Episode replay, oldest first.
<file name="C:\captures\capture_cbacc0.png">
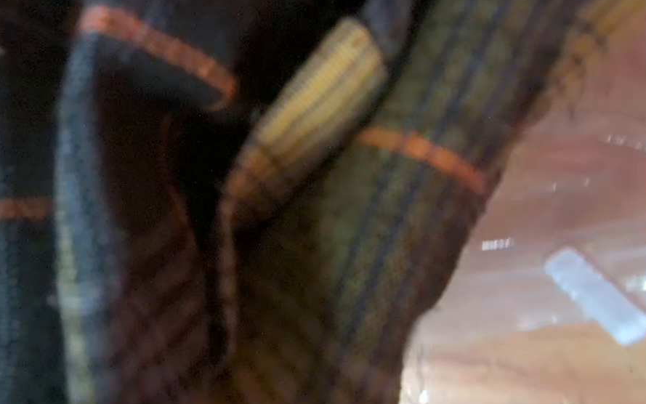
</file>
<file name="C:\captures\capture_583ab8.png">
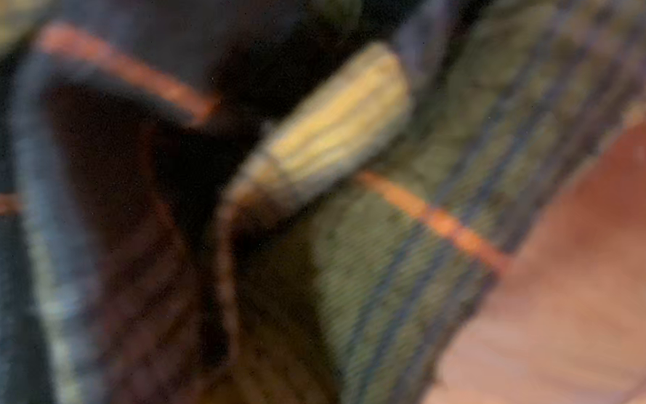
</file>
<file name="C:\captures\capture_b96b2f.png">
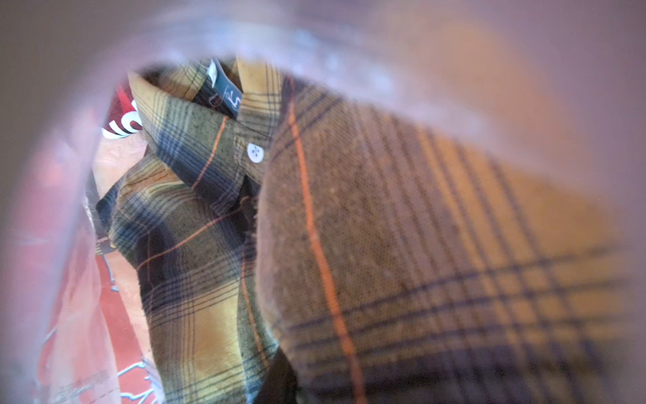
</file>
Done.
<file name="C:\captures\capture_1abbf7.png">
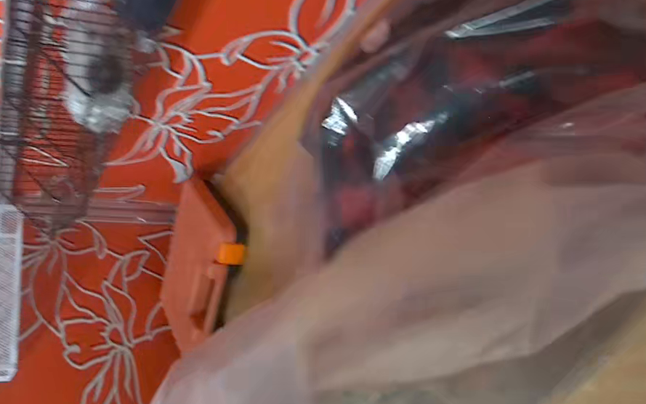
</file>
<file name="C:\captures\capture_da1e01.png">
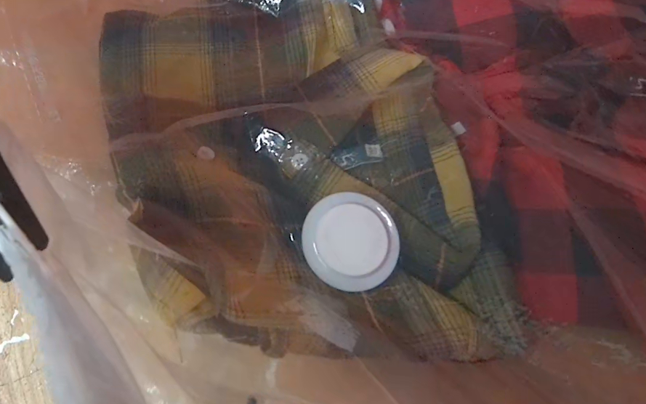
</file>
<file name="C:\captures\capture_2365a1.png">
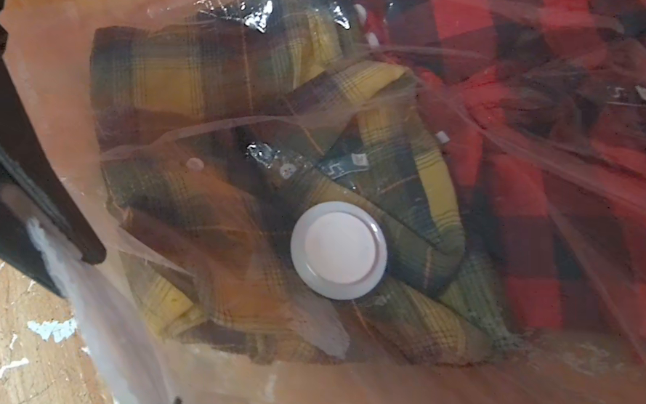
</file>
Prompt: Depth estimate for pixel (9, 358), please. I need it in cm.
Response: 31.3

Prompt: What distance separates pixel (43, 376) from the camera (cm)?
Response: 31.4

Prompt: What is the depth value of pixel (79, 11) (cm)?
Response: 43.1

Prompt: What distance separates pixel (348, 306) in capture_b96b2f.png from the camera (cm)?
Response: 6.0

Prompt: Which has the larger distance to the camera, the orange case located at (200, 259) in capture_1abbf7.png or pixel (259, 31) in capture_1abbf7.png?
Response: orange case located at (200, 259) in capture_1abbf7.png

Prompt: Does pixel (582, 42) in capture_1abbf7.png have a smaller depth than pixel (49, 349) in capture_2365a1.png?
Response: no

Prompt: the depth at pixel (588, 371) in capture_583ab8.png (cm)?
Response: 20.0

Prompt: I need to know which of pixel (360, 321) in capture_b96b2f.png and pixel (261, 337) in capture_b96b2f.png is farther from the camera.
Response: pixel (261, 337) in capture_b96b2f.png

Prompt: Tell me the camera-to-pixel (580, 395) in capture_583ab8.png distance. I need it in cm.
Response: 20.2

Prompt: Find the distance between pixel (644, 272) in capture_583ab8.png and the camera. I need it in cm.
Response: 19.3

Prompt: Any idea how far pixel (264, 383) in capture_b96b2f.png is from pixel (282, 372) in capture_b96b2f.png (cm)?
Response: 0.5

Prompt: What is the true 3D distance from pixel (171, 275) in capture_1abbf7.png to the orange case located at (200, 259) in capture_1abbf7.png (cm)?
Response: 14.0

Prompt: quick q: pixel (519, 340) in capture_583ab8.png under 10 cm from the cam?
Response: no

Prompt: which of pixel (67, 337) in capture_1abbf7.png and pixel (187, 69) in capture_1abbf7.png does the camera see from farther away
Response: pixel (67, 337) in capture_1abbf7.png

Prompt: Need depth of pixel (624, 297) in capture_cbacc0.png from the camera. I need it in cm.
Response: 25.0

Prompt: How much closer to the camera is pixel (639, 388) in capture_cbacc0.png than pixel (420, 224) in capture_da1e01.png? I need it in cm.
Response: 9.1

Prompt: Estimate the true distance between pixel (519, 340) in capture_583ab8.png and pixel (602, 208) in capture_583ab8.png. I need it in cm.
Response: 4.8

